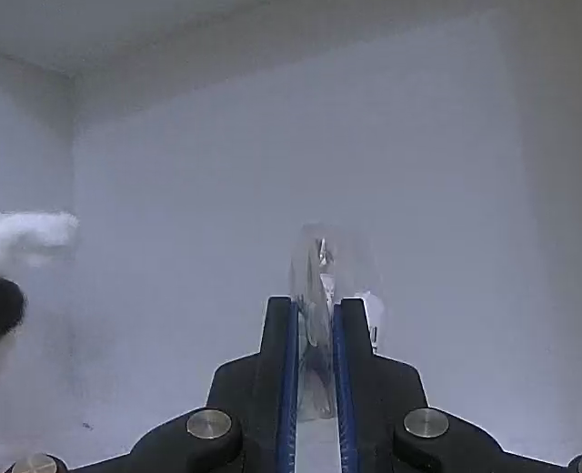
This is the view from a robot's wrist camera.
[INFO] Euclidean the spot at pixel (30,409)–the spot at pixel (462,226) (mm): 240
[INFO] Euclidean the box floor located at (502,182)–the spot at pixel (555,103) (mm): 38
[INFO] Euclidean the spot at pixel (141,193)–the spot at pixel (409,252) (mm): 148
[INFO] Euclidean the spot at pixel (467,0)–the spot at pixel (68,370) (mm): 286
[INFO] the box floor located at (502,182) depth value (mm): 205
[INFO] the spot at pixel (141,193) compared to the spot at pixel (555,103), nearer: spot at pixel (555,103)
